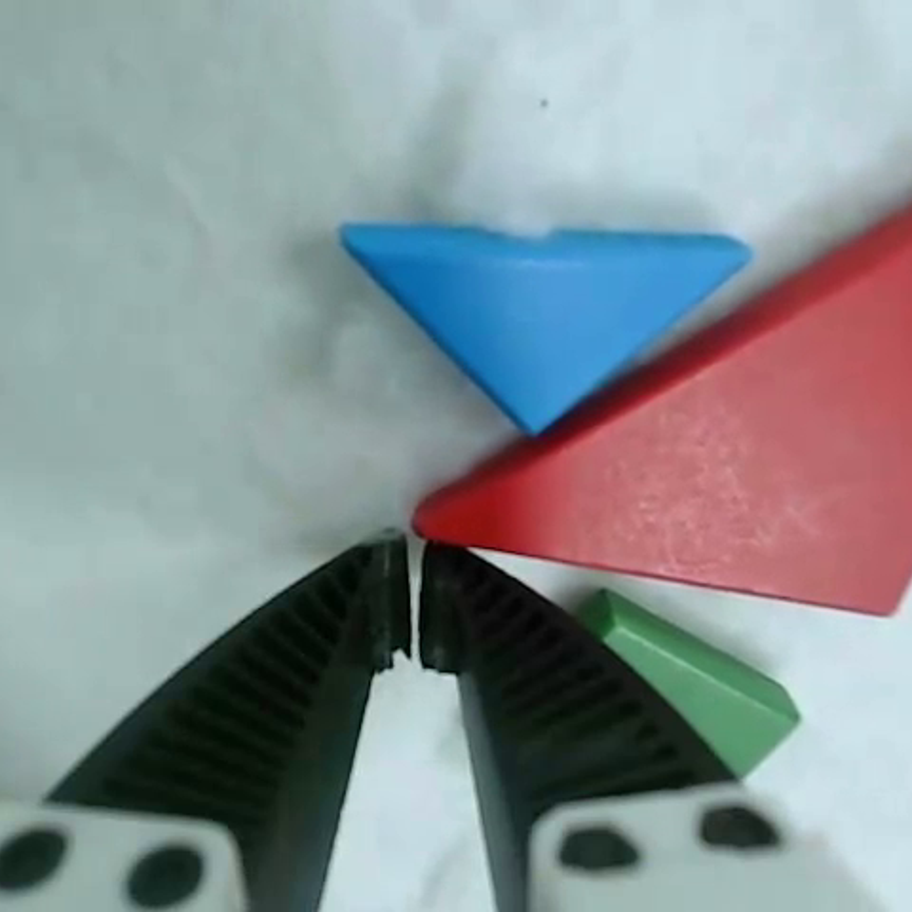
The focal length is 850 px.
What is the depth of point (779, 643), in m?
0.13
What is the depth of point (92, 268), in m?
0.11
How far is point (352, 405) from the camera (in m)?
0.12
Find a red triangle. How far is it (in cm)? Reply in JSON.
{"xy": [745, 468], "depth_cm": 11.1}
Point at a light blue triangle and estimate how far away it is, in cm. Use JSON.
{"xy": [548, 295], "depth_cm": 10.0}
